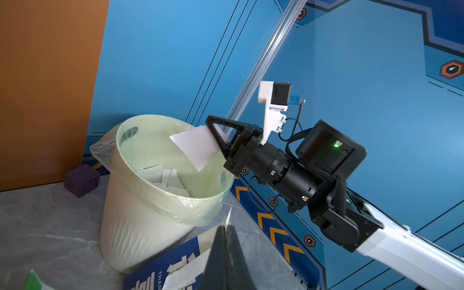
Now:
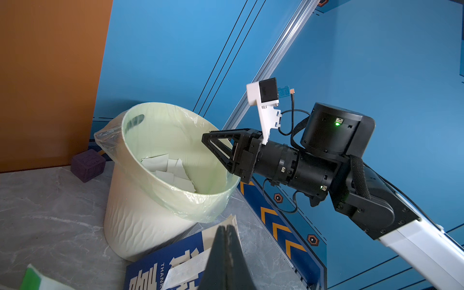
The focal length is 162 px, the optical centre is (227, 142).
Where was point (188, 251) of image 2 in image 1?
[184, 256]
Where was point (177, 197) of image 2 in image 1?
[171, 202]
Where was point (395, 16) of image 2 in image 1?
[366, 26]
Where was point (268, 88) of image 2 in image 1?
moved
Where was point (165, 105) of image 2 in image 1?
[157, 117]
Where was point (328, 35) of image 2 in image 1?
[308, 45]
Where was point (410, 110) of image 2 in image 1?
[387, 109]
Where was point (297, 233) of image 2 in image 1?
[294, 236]
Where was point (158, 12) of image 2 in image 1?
[148, 31]
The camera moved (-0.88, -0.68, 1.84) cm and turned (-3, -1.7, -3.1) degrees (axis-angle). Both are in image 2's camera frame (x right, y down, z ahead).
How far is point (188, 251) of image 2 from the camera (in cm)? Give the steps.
Match in image 1: (184, 256)
Lens distortion: small, but non-square pixels can throw off triangulation
Depth ≈ 30.5 cm
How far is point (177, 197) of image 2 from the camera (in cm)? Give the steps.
Match in image 1: (171, 202)
Lens distortion: small
Without the rotation = (171, 202) rotated by (3, 1.7, 3.1) degrees = (174, 189)
Disparity in y = 189 − 197 = -8 px, too small to triangulate
Depth ≈ 24.7 cm
